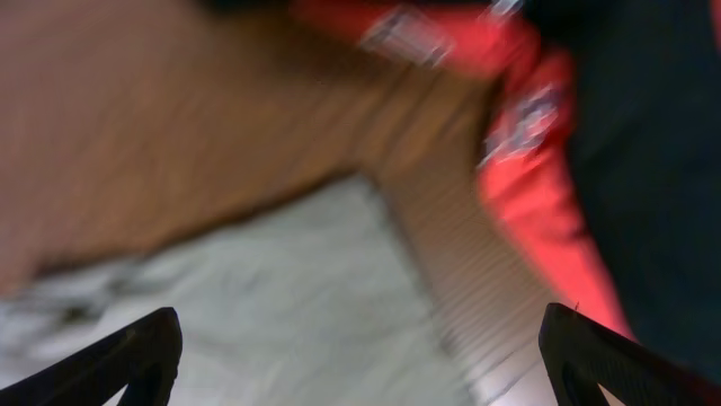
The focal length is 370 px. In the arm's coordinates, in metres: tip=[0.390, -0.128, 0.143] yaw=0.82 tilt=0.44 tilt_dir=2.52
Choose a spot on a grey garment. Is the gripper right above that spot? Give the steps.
Grey garment: at (291, 289)
Going straight down, the gripper lands at: (372, 255)
Gap right in the picture ≈ -0.055 m
Gap up in the picture ≈ -0.024 m
Picture right, in the arm's axes = (cos(yaw), sin(yaw)) = (cos(0.82), sin(0.82)) = (0.682, 0.731)
Picture up, in the arm's axes = (-sin(yaw), cos(yaw)) = (-0.731, 0.682)
Move = gap right × picture right + gap up × picture up = -0.055 × (0.682, 0.731) + (-0.024) × (-0.731, 0.682) = (-0.020, -0.057) m
Goal = tip + move = (0.390, -0.128) + (-0.020, -0.057) = (0.370, -0.185) m
Distance to move = √((-0.020)² + (-0.057)²) = 0.060 m
Lined up (within 0.02 m)? 0.060 ≥ 0.02, so no
